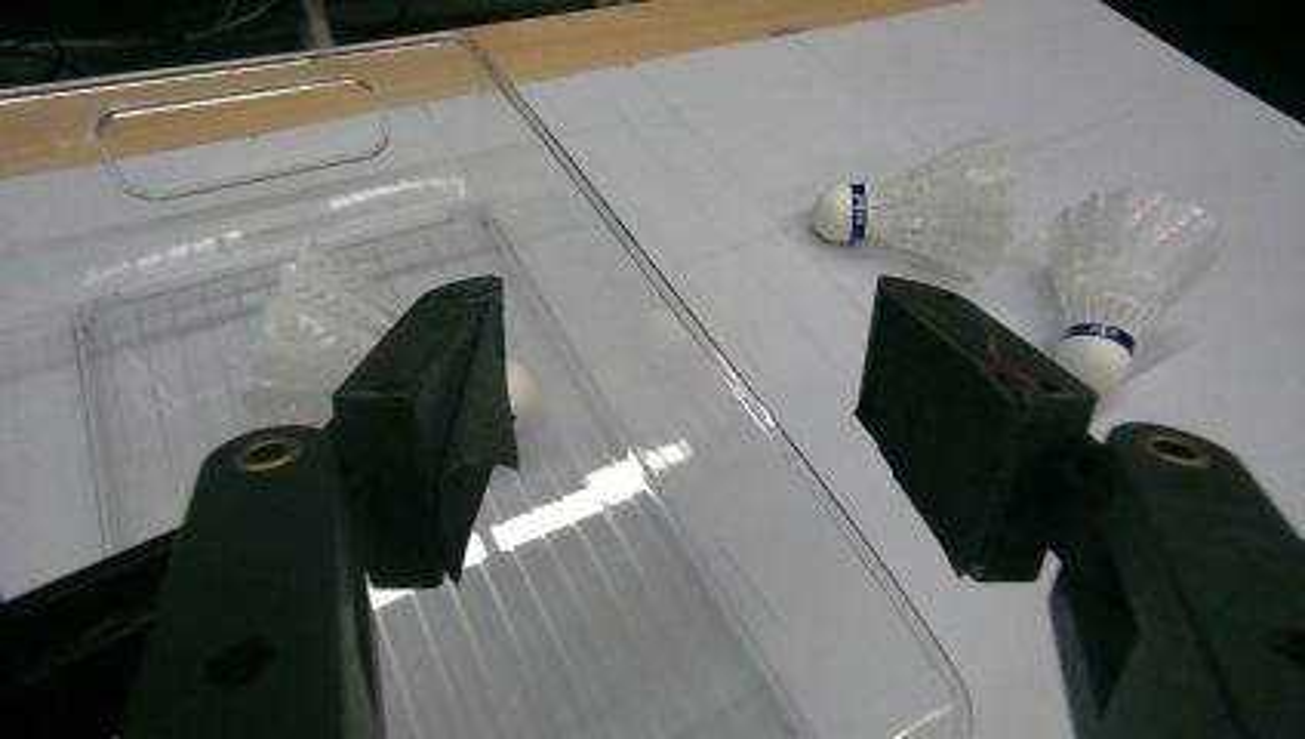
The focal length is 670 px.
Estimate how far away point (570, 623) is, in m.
0.194
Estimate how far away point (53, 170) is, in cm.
27.5
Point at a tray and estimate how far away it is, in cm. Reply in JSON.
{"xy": [678, 605], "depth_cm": 20.2}
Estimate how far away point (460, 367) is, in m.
0.088
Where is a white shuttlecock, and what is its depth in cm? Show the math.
Position in the image: (1134, 247)
Endpoints: (1062, 333), (1168, 197)
Size in pixels = sqrt((1168 - 1062)**2 + (333 - 197)**2) = 172 px
Real size ~ 6.6 cm
Distance from the camera = focal length * real size / size in pixels = 670 * 6.6 / 172 = 25.7 cm
